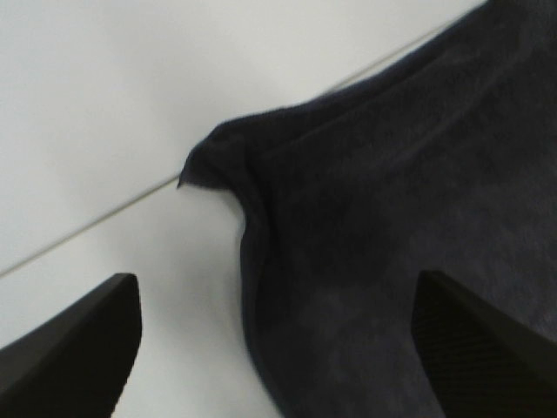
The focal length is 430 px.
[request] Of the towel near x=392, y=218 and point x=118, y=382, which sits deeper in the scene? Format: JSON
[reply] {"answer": "towel near x=392, y=218"}
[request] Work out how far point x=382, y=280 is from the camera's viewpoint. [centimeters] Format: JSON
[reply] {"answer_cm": 25.6}
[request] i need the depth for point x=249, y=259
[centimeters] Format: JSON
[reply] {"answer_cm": 26.1}
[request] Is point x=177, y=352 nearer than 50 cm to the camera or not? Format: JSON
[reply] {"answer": true}
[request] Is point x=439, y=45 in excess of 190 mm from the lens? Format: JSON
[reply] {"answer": true}
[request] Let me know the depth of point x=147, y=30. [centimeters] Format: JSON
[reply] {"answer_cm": 30.4}
